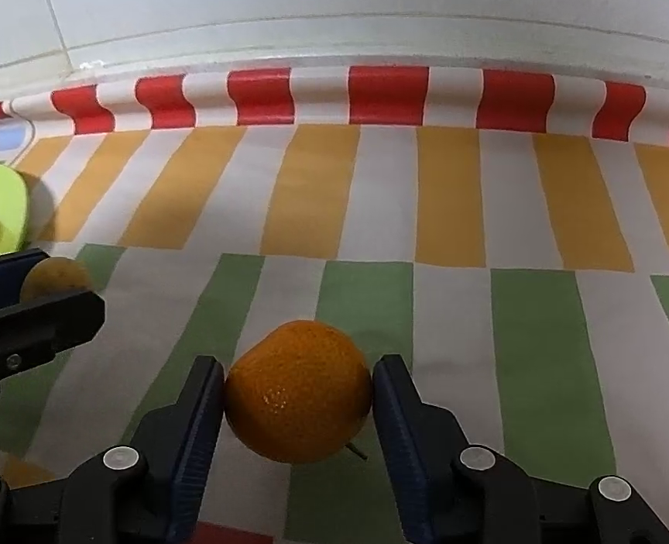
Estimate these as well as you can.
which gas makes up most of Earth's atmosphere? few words Nitrogen, about 78%
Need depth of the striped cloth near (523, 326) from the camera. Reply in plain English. Looks like 17.3 centimetres.
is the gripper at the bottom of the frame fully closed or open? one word Open
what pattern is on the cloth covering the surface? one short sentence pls It has rows of coloured stripes alternating with white, in red, yellow-orange and green.
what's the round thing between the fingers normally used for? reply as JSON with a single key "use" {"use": "eating or juicing"}
